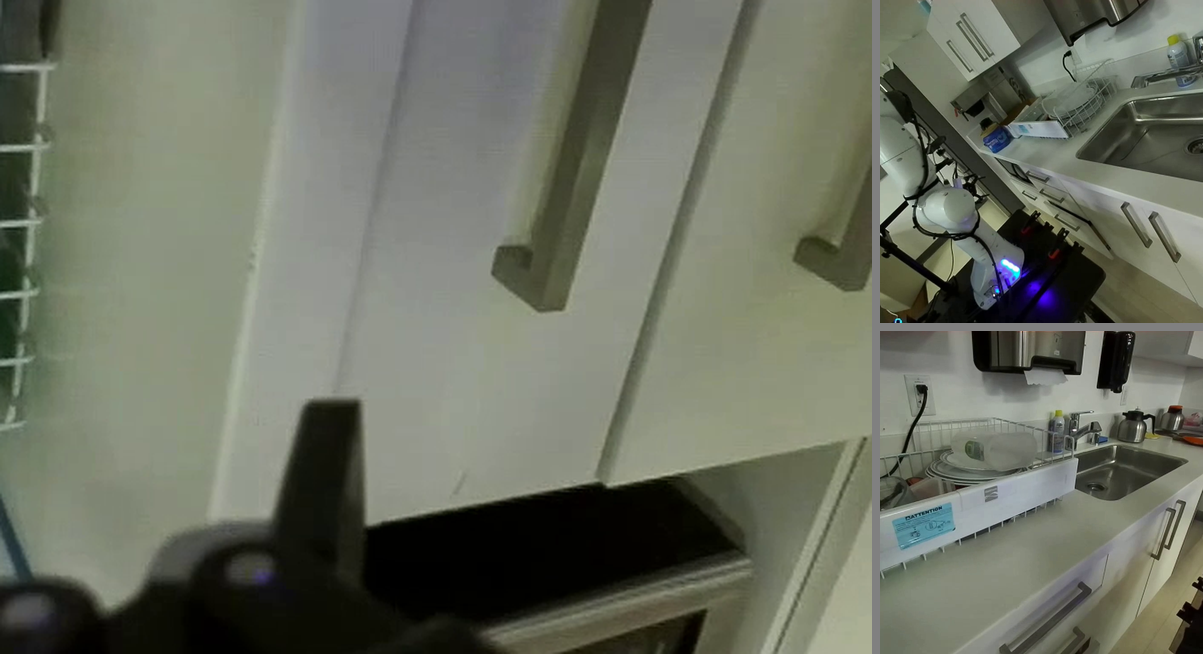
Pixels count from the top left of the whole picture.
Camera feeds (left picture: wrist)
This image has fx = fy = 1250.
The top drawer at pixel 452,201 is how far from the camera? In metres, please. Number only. 0.433
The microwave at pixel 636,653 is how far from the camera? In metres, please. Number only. 0.719
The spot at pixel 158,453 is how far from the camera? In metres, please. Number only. 0.457
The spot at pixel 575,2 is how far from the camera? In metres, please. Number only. 0.420
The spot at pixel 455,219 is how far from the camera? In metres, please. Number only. 0.437
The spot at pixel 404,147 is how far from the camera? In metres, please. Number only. 0.409
